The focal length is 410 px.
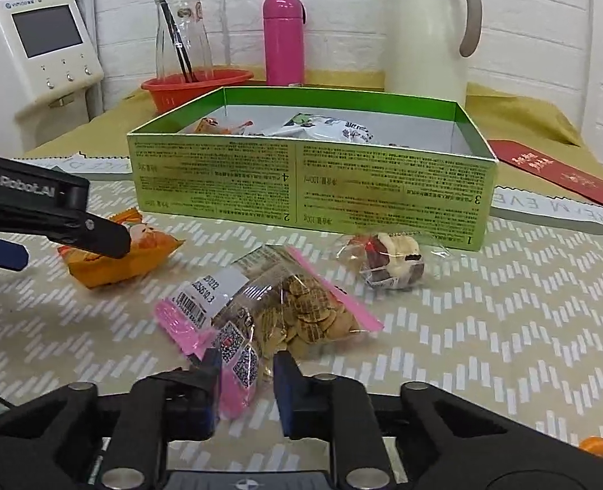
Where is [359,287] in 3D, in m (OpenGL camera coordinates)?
(0.036, -0.025, -0.253)

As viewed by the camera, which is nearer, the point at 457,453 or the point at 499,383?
the point at 457,453

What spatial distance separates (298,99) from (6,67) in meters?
0.525

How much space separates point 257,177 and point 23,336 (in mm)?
192

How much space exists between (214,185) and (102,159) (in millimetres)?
248

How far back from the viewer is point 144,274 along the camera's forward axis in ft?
0.849

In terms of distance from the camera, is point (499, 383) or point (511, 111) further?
point (511, 111)

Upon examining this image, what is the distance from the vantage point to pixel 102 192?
0.380 meters

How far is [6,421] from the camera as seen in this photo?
6.1cm

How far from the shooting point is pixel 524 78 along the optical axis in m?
0.622

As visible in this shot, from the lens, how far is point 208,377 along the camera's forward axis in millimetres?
99

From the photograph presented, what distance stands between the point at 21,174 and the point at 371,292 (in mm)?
196

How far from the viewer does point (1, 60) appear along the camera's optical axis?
0.537 metres

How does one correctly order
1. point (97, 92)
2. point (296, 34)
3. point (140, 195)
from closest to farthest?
point (140, 195), point (296, 34), point (97, 92)

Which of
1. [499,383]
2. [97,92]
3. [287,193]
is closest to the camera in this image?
[499,383]

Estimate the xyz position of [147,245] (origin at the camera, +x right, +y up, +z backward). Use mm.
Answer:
(-92, 0, -240)

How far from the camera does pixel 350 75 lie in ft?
2.253

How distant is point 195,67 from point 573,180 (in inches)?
22.35

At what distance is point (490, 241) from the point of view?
0.992 ft

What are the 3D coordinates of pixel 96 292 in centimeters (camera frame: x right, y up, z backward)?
(-13.0, -3.0, -24.2)

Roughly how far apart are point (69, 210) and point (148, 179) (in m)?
0.176

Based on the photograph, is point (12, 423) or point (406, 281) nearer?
point (12, 423)

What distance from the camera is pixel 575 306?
23.5 centimetres
